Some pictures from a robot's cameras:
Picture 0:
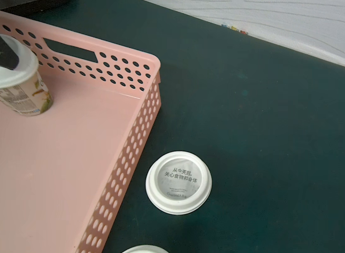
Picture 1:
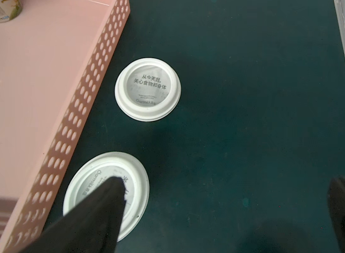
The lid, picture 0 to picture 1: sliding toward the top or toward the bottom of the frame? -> toward the top
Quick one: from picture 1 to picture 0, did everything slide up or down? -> down
